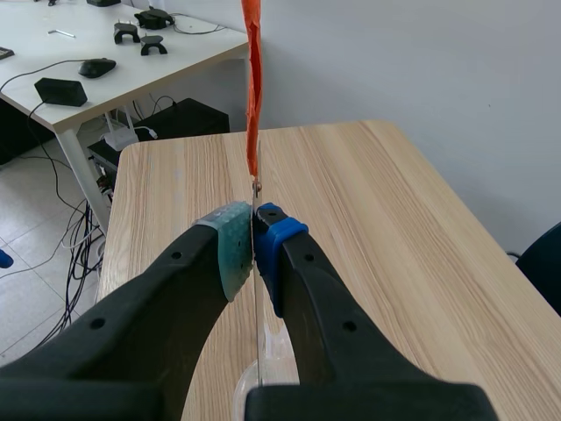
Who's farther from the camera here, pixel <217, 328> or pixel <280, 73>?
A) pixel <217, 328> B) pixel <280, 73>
B
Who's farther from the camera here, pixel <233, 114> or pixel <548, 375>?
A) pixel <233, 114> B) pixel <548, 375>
A
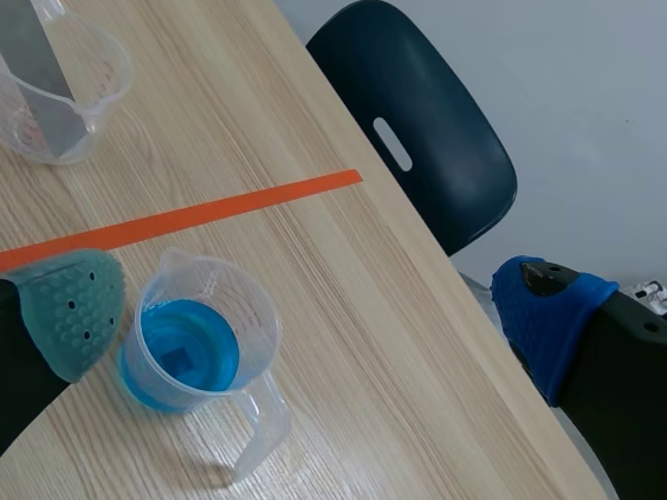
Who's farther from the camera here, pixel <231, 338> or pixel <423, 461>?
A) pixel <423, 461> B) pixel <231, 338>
A
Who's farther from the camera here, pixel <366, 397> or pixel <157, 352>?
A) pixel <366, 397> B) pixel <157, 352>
A
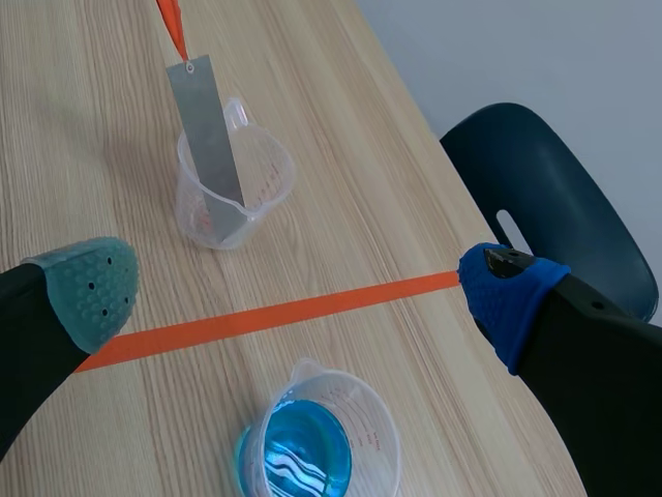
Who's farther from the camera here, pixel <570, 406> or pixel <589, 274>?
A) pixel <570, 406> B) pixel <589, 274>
B
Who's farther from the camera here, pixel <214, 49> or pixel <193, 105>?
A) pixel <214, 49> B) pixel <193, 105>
A
